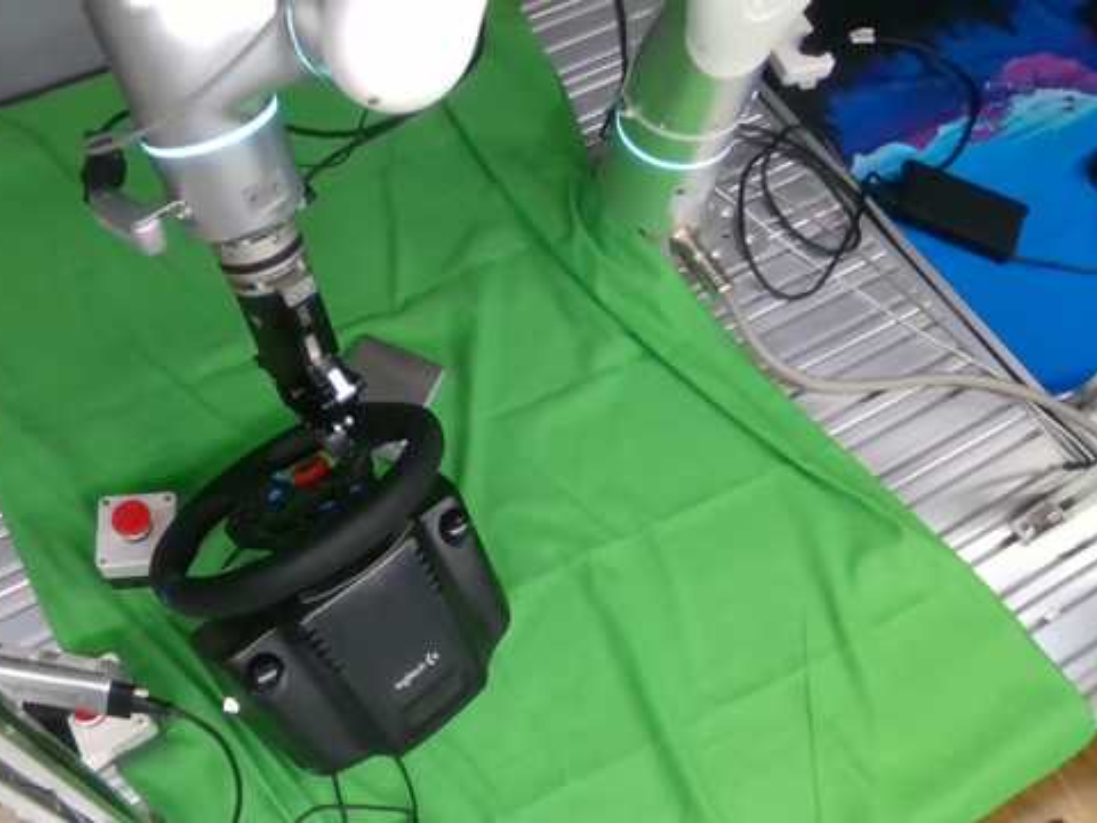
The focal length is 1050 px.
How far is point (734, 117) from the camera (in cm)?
103.1
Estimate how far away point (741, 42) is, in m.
0.926
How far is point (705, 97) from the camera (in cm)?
98.8
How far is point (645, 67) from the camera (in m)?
1.007
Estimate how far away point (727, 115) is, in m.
1.018
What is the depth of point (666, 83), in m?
0.992
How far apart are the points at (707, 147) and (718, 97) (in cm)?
7.1
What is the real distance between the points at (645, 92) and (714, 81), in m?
0.073
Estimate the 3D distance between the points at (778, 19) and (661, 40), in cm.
10.5
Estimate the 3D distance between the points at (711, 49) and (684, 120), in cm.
9.4
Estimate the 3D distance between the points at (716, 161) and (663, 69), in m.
0.142
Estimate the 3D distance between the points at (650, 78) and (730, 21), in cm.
11.7
